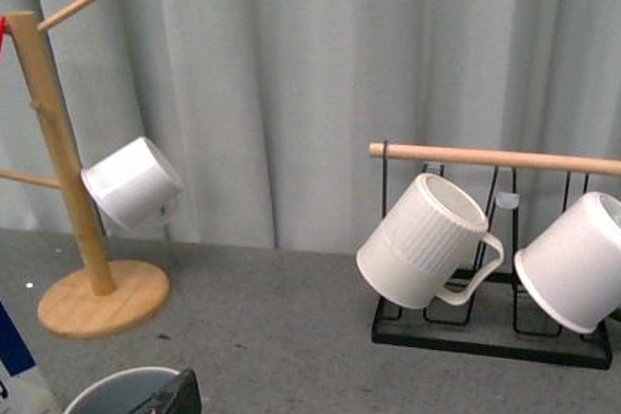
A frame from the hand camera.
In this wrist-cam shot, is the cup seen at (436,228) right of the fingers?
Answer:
Yes.
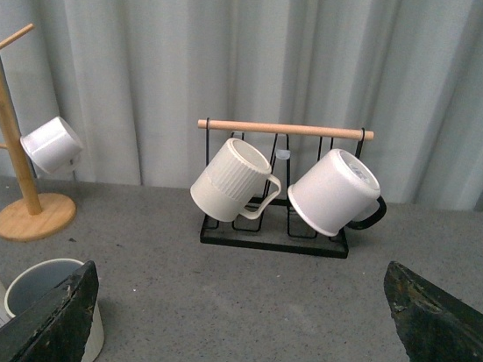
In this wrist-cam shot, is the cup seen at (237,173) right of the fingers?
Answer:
Yes.
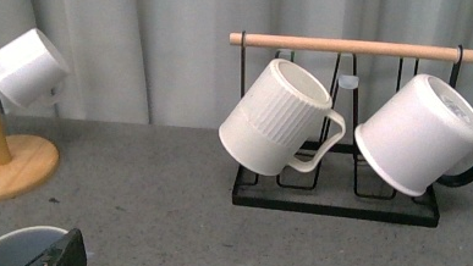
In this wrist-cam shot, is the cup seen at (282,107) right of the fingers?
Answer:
Yes.
